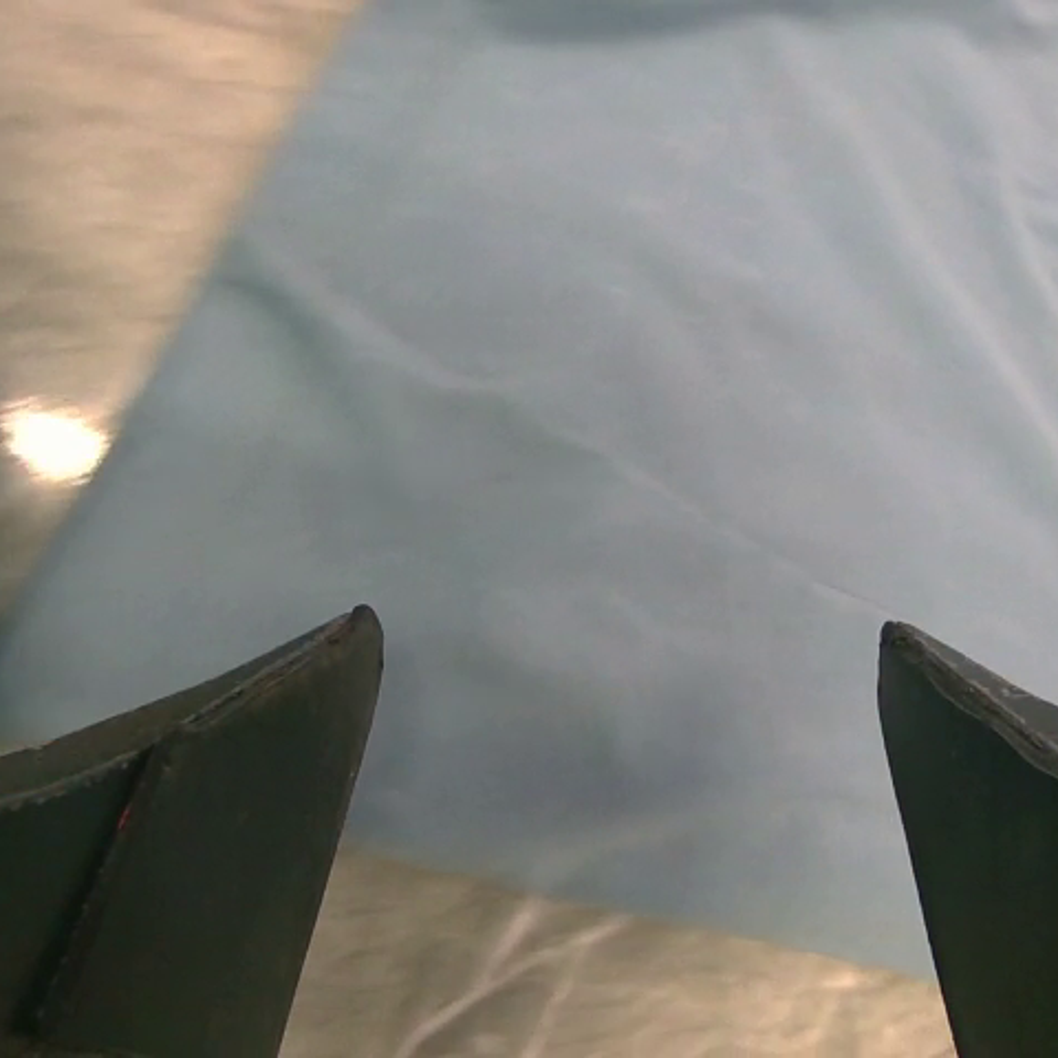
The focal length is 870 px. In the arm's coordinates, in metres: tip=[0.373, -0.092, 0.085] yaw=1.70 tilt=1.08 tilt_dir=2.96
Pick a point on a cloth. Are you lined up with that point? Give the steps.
Cloth: at (655, 347)
Going straight down, the gripper lands at: (492, 634)
Offset right in the image ~ 0.043 m
Offset up in the image ~ 0.079 m
Image right, in the arm's axes = (cos(yaw), sin(yaw)) = (cos(1.70), sin(1.70)) = (-0.129, 0.992)
Image up, in the arm's axes = (-sin(yaw), cos(yaw)) = (-0.992, -0.129)
Move = offset right * image right + offset up * image up = 0.043 * (-0.129, 0.992) + 0.079 * (-0.992, -0.129) = (-0.084, 0.032) m
New position = tip + move = (0.373, -0.092) + (-0.084, 0.032) = (0.289, -0.060) m
Length of the move = sqrt((-0.084)**2 + 0.032**2) = 0.090 m
Lined up (within 0.02 m)? 0.090 >= 0.02, so no
